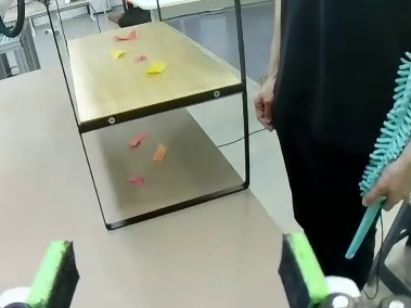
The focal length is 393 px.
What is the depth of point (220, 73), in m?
0.507
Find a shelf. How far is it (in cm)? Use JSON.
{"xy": [134, 80], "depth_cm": 52.8}
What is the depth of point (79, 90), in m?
0.524
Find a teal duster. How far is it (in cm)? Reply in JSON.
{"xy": [393, 129], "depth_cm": 57.5}
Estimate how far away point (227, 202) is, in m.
0.521
